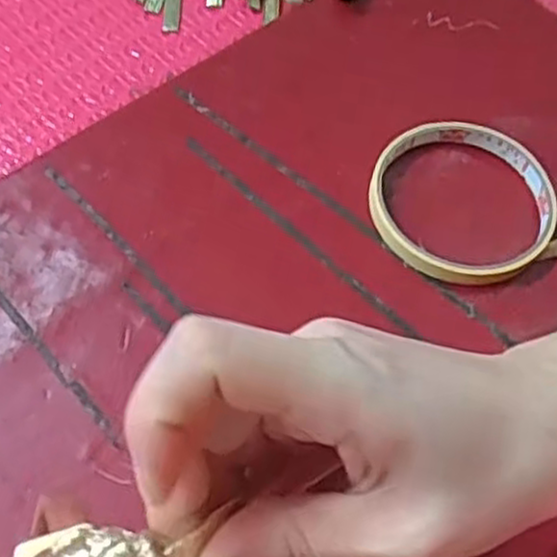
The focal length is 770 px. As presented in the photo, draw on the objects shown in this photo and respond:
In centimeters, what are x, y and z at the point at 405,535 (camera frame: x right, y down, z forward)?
(2.9, 5.9, 18.1)

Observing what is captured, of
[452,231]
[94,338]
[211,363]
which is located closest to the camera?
[211,363]

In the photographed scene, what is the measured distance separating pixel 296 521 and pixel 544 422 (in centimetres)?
6.4

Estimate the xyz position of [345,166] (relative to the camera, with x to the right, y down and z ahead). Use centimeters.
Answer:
(3.2, -5.3, 36.9)

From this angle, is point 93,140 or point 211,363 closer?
point 211,363

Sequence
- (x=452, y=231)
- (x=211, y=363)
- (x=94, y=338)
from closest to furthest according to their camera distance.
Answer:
(x=211, y=363), (x=94, y=338), (x=452, y=231)

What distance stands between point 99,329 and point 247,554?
0.515ft

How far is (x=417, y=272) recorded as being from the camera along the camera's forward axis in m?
0.343

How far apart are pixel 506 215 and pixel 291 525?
0.721 ft

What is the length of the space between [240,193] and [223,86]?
6.9cm

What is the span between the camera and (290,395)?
0.165 metres

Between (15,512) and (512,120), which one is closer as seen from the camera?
(15,512)

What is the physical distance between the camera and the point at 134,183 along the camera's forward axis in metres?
0.358

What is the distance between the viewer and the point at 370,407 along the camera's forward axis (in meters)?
0.169

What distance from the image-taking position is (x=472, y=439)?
0.179 m

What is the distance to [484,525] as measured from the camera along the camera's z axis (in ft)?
0.603

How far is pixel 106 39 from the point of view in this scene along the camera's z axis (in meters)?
0.432

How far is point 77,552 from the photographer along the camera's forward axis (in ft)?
0.562

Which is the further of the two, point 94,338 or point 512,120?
point 512,120

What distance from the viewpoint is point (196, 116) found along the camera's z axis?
1.250 ft

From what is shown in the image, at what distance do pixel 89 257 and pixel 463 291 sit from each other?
0.163 metres

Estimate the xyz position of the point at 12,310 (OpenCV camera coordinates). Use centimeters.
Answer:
(-11.2, 1.3, 31.9)

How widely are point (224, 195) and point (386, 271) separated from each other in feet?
0.268
